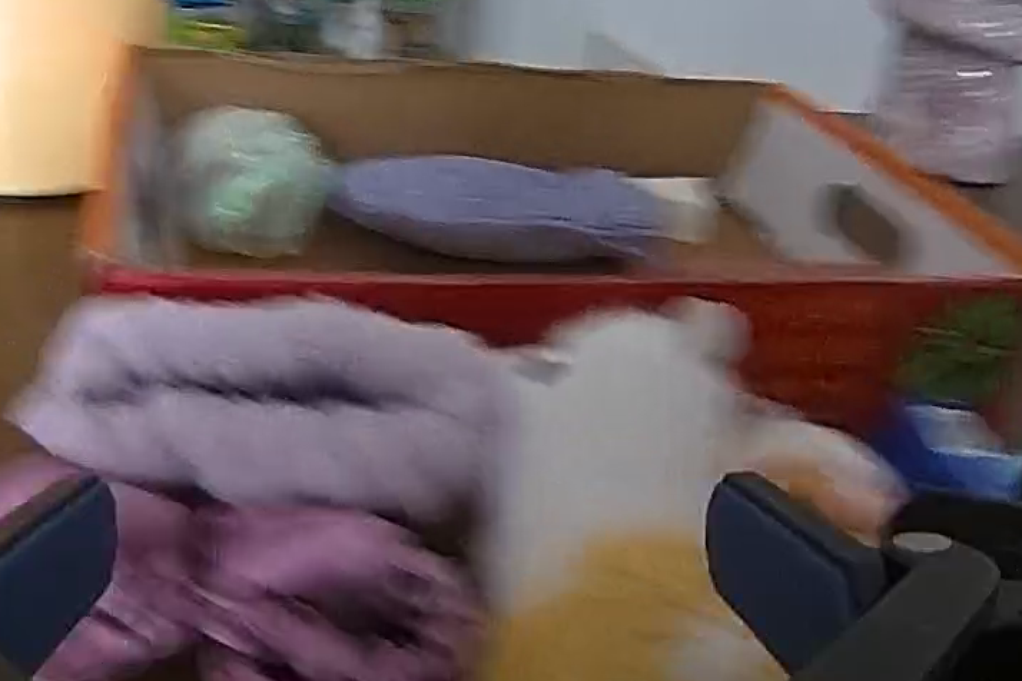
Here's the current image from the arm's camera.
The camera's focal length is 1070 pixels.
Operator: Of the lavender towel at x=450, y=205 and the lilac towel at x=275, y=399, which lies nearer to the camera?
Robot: lilac towel
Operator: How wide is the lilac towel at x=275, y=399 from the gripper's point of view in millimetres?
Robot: 44
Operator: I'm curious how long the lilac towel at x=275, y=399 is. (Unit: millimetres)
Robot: 104
